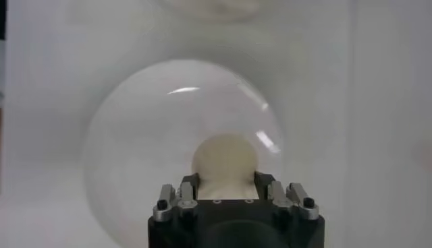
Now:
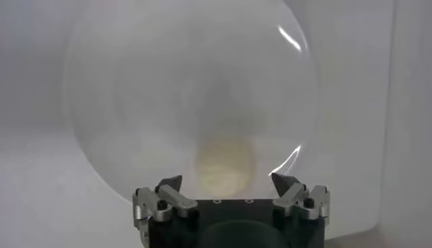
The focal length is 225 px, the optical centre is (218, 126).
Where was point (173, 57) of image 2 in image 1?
[166, 136]
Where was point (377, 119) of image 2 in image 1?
[331, 183]
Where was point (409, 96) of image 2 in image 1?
[355, 166]
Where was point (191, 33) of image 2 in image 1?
[181, 119]
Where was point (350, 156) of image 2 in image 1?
hidden
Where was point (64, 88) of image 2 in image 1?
[83, 159]
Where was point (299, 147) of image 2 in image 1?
hidden
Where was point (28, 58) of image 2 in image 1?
[60, 136]
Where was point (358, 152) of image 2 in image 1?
hidden
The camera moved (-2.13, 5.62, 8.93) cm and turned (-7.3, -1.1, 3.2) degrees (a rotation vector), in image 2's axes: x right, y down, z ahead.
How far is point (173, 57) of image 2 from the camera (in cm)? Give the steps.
Same point in image 1: (166, 136)
Lens distortion: small
Without the rotation = (166, 136) rotated by (7.3, 1.1, -3.2) degrees = (170, 110)
Disparity in y = 110 - 57 = 53 px
Pixels from centre = 110 - 126 = -16 px
Depth = (focal length · move down - pixels from centre · move ahead) / disparity = (225 · 5.62 - (-16) · 8.93) / 53 = (1264.5 - (-142.88)) / 53 = 1407.38 / 53 = 26.6 cm
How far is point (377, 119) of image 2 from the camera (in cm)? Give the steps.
Same point in image 1: (331, 183)
Lens distortion: small
Without the rotation = (331, 183) rotated by (7.3, 1.1, -3.2) degrees = (336, 147)
Disparity in x = 336 - 377 = -41 px
Pixels from centre = 336 - 218 = 118 px
Depth = (focal length · move right - pixels from centre · move ahead) / disparity = (225 · (-2.13) - 118 · 8.93) / (-41) = (-479.25 - 1053.74) / (-41) = -1532.99 / (-41) = 37.4 cm
